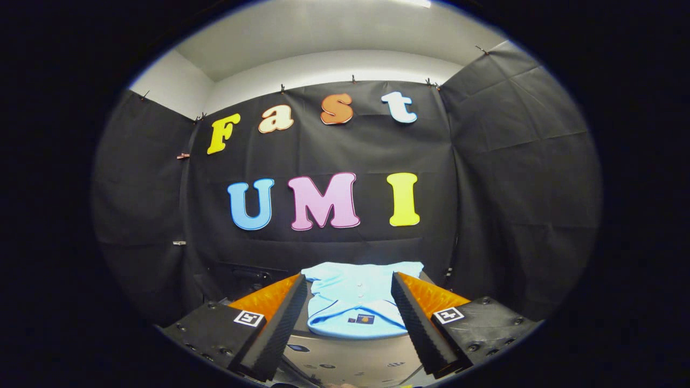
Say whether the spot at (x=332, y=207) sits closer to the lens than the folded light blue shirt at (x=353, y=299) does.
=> no
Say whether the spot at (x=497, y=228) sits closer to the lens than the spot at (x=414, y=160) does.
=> yes
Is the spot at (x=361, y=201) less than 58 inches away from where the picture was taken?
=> yes
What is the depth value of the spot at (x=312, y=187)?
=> 35.3 inches
